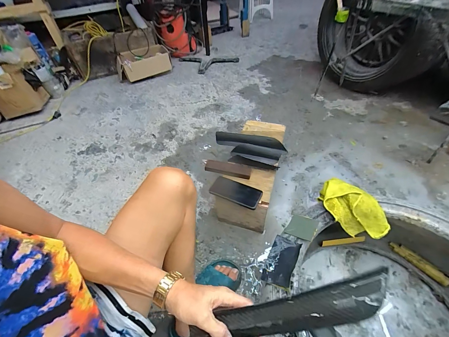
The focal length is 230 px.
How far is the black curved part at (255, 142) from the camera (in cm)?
89.4
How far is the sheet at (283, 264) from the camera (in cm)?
54.3
